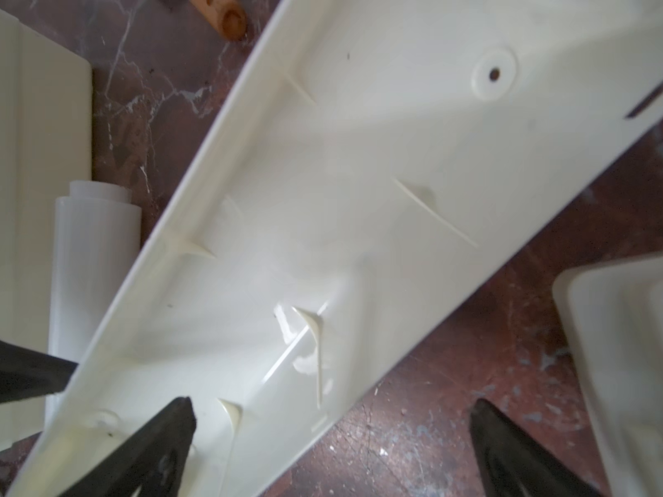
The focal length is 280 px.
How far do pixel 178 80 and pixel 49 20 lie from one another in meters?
0.302

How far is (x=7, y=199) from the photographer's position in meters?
0.227

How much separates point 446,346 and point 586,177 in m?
0.087

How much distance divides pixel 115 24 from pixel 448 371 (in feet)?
1.347

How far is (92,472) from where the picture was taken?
0.063 metres

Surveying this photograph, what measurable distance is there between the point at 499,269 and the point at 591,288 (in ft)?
0.106

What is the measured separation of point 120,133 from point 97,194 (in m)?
0.091

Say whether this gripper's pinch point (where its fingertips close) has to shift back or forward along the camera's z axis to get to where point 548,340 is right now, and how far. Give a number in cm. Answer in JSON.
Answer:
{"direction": "forward", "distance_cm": 2.2}

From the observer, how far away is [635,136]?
10.7 cm

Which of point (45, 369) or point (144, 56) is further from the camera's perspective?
point (144, 56)

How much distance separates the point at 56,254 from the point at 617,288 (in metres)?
0.326

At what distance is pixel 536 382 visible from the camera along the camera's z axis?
11.8 cm

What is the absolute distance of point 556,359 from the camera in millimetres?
116

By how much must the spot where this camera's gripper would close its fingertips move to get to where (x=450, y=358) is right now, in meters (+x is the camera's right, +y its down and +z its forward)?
(0.057, -0.002, 0.038)

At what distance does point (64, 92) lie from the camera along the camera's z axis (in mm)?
271

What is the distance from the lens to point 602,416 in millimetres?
98

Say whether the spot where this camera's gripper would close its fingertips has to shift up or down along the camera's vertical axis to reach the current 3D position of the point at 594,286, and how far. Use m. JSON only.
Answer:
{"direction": "up", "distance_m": 0.039}

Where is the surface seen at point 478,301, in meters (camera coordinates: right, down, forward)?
(0.067, 0.023, 0.129)

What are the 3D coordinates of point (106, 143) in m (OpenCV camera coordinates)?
(-0.228, -0.099, 0.280)

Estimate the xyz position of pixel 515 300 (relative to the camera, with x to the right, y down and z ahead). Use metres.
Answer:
(0.080, 0.021, 0.123)

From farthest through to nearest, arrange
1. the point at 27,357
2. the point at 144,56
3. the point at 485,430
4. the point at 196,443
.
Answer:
the point at 144,56 > the point at 196,443 > the point at 27,357 > the point at 485,430

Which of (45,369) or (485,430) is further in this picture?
(45,369)

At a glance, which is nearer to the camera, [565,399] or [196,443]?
[565,399]

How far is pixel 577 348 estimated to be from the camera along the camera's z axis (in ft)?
0.349

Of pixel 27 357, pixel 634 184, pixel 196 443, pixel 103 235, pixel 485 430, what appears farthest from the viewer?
pixel 103 235

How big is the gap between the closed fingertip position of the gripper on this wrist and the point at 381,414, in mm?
65

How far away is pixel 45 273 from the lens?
24.4cm
